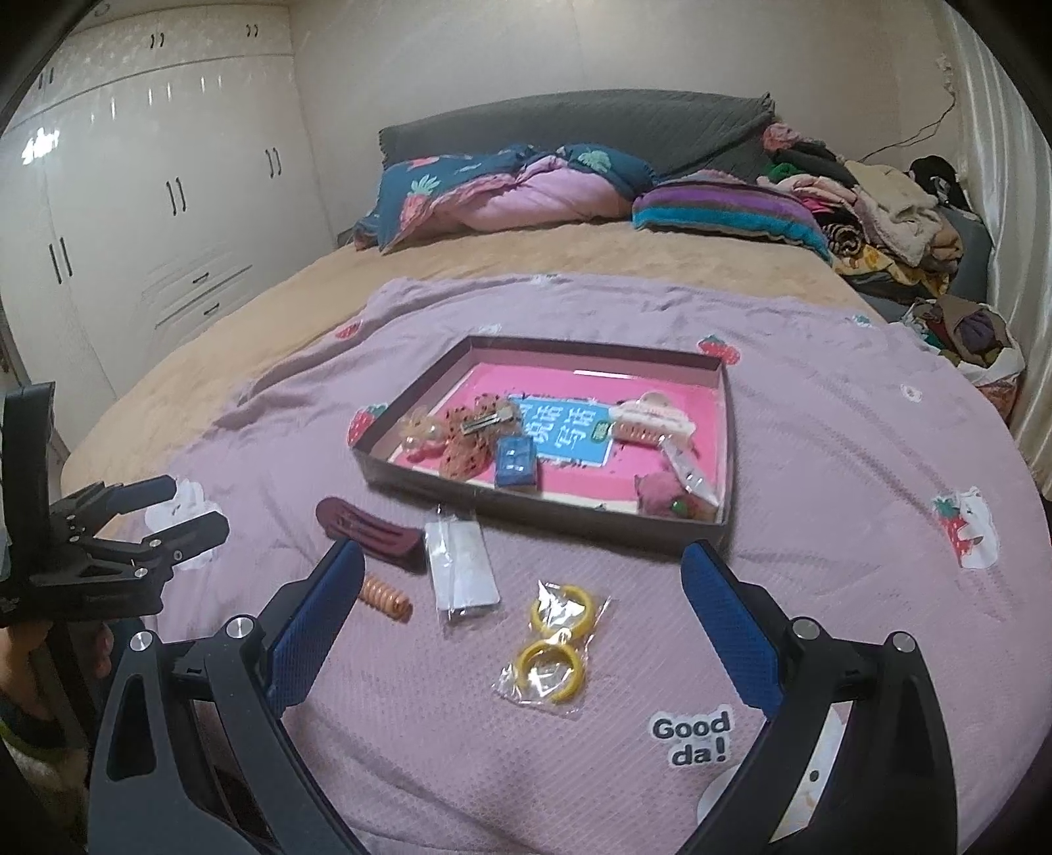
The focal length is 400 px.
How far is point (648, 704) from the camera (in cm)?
17.8
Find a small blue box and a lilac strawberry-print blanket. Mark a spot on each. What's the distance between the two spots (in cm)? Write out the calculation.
Small blue box: at (517, 455), depth ~ 31.3 cm
Lilac strawberry-print blanket: at (860, 429), depth ~ 29.8 cm
Difference across the image ~ 34.2 cm
Depth difference = 31.3 - 29.8 = 1.5 cm
Straight-line distance = sqrt(difference across the image**2 + depth difference**2) = sqrt(34.2**2 + 1.5**2) = 34.2 cm
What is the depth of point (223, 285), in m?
1.797
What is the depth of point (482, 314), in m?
0.606
